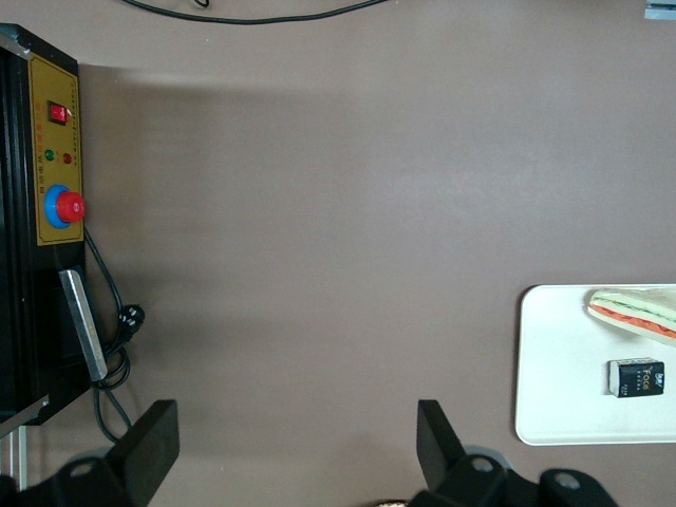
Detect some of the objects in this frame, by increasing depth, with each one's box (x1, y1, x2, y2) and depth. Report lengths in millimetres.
1. black control box: [0, 24, 90, 424]; 466 mm
2. sandwich: [587, 288, 676, 346]; 531 mm
3. small black box: [608, 358, 664, 397]; 601 mm
4. white tray: [515, 284, 676, 446]; 636 mm

